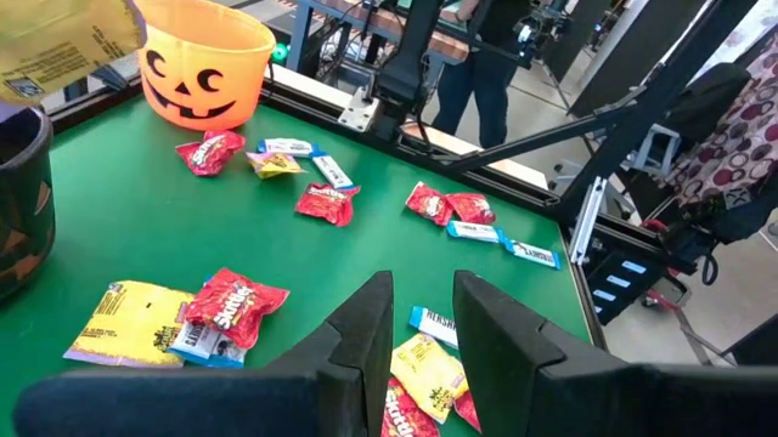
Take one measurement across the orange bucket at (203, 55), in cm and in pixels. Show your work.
True size: about 15.4 cm
Edges: (140, 65), (265, 65)
Apparent size = 265 - 140 = 125 px
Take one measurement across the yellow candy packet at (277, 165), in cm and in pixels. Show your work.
True size: about 6.4 cm
Edges: (250, 164), (299, 166)
Apparent size = sqrt((299 - 250)^2 + (166 - 164)^2) = 49 px
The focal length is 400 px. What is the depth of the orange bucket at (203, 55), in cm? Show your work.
Depth = focal length * true size / apparent size = 400 * 15.4 / 125 = 49.3 cm
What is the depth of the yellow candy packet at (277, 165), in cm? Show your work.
Depth = focal length * true size / apparent size = 400 * 6.4 / 49 = 52.2 cm
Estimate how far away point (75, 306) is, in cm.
32.8
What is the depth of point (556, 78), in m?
5.195
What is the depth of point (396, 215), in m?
0.577
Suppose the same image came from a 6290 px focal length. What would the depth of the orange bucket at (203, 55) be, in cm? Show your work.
Depth = focal length * true size / apparent size = 6290 * 15.4 / 125 = 774.9 cm
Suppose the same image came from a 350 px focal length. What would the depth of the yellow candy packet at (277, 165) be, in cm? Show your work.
Depth = focal length * true size / apparent size = 350 * 6.4 / 49 = 45.7 cm
